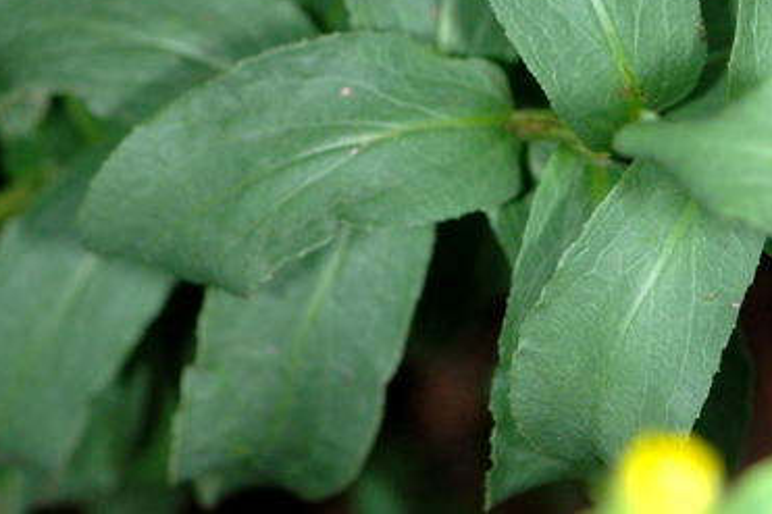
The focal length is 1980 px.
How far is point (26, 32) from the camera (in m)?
0.267
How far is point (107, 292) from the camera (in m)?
0.273
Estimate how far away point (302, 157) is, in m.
0.231
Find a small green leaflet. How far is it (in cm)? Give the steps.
Pixel: (306, 159)
Edges: (82, 217), (510, 105)
Span in the image = √((510 − 82)² + (217 − 105)²) = 442 px
Physical span ≈ 5.2 cm
Distance from the camera = focal length × physical span ÷ span in the image = 1980 × 5.2 ÷ 442 = 23.3 cm
